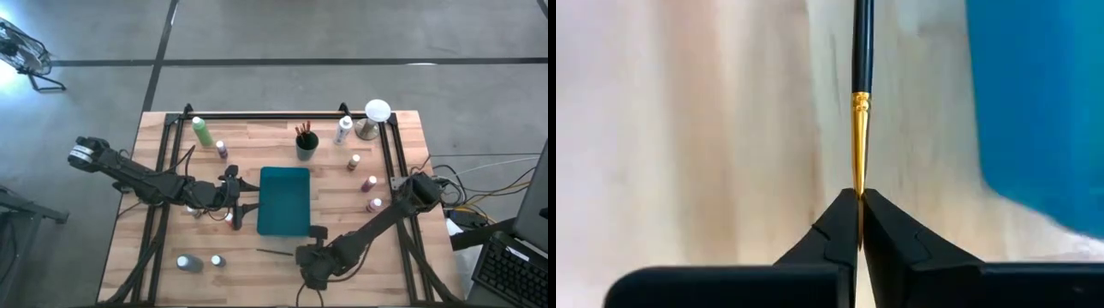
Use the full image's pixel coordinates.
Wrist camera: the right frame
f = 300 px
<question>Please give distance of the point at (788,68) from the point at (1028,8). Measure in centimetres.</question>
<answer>12.9 centimetres</answer>
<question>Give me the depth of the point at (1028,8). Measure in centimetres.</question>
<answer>15.4 centimetres</answer>
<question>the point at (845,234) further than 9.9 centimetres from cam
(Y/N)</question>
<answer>N</answer>
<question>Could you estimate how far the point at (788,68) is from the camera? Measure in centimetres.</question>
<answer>14.6 centimetres</answer>
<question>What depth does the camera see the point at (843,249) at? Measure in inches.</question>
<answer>2.5 inches</answer>
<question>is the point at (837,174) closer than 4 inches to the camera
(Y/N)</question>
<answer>N</answer>
